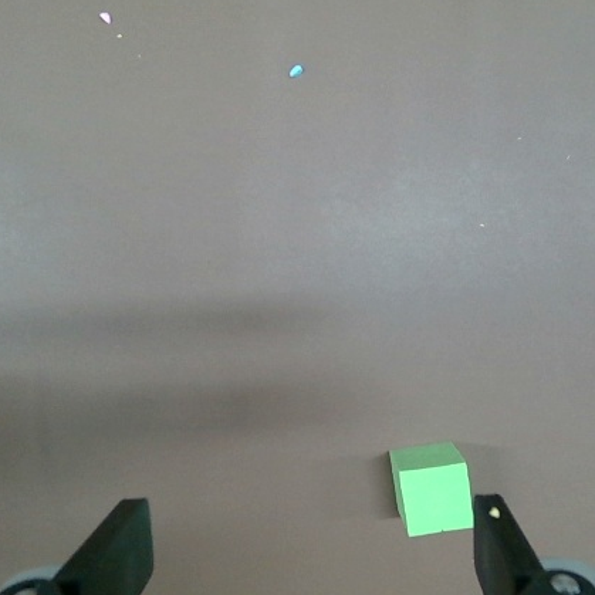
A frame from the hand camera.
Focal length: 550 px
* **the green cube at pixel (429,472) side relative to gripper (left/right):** right
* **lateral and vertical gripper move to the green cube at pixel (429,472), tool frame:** 8.2 centimeters to the right / 12.1 centimeters down
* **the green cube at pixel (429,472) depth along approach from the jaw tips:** 29.7 centimeters
